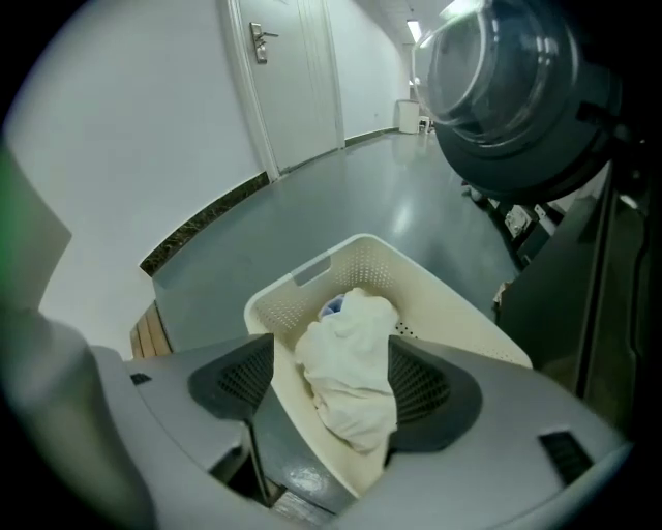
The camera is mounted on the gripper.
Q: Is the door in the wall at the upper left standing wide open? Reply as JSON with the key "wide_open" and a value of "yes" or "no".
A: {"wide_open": "no"}
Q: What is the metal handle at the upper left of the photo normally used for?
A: It is used to open and close the door.
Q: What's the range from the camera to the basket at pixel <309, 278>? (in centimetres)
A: 25.8 centimetres
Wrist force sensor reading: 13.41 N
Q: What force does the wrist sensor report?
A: 13.41 N
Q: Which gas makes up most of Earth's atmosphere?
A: Nitrogen
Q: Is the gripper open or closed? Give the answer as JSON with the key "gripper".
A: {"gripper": "open"}
